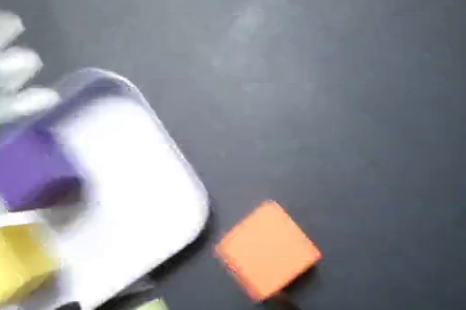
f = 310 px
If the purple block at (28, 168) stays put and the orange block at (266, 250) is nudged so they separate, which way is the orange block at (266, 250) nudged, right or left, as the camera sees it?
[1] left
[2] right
2

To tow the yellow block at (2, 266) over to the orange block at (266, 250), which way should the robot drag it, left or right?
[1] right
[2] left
1

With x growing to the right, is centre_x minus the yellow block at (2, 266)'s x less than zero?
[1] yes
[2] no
2

